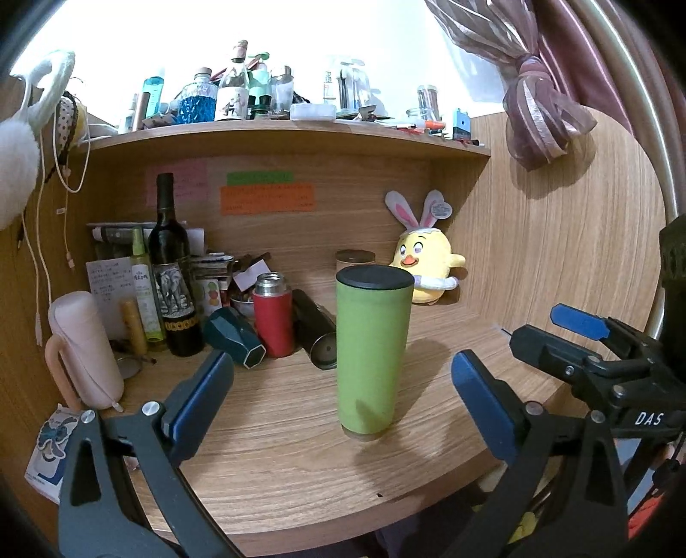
Of the surface at [365, 325] and the surface at [528, 212], which sits deeper in the scene? Answer: Of the surface at [365, 325] and the surface at [528, 212], the one with the larger depth is the surface at [528, 212].
Point to a wooden desk, then give the depth in meters. Write 'none' for anything that's not in the picture. Answer: [275, 447], 0.232 m
Locate a black tumbler and estimate the distance from the camera (meters). Write 'none' for anything that's not in the picture. Answer: [315, 331], 0.376 m
Where in the image do you see a wine bottle, and how far from the camera (in meters)? Write 'none' for anything that's not in the picture. Answer: [174, 266], 0.333 m
Any yellow chick plush in view? True or false? Answer: True
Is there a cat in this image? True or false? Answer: False
Tell me the distance between the surface at [324, 269] and the surface at [533, 271]. Answer: As the crow flies, the surface at [324, 269] to the surface at [533, 271] is 0.465 m.
